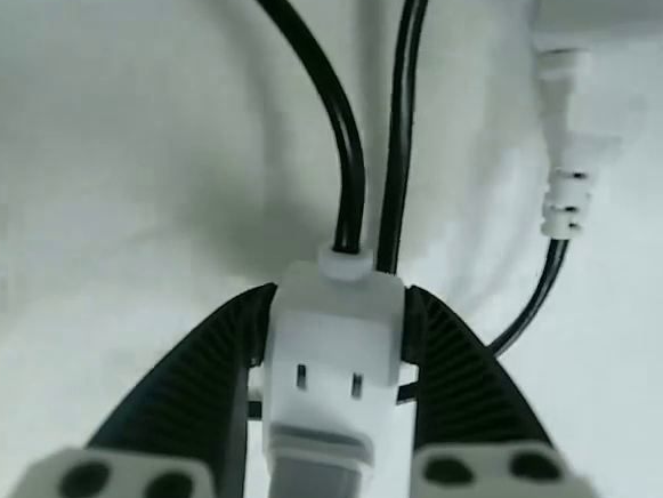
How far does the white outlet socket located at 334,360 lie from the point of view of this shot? Roughly 0.12 metres.
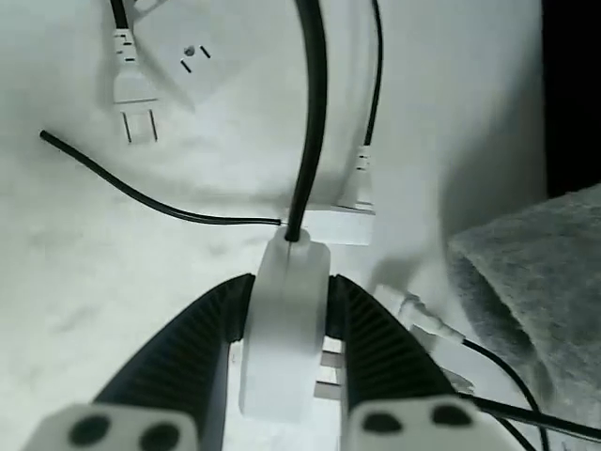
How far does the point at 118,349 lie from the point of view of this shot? Roughly 0.24 metres.
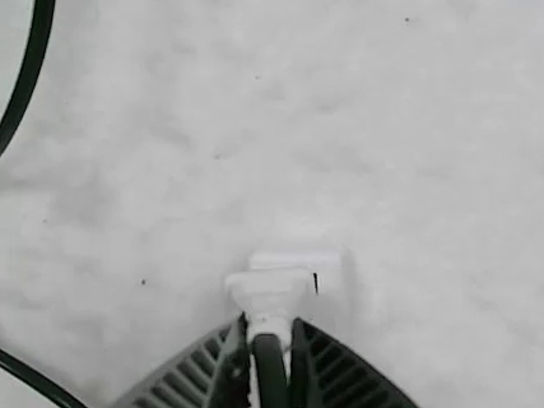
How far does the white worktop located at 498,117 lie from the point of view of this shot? Roughly 0.16 metres.
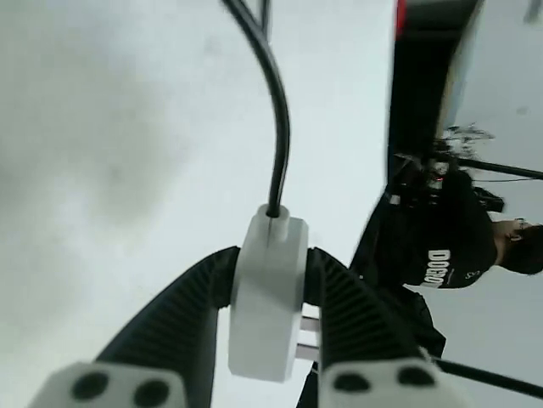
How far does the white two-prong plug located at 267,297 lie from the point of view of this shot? Roughly 0.12 metres.
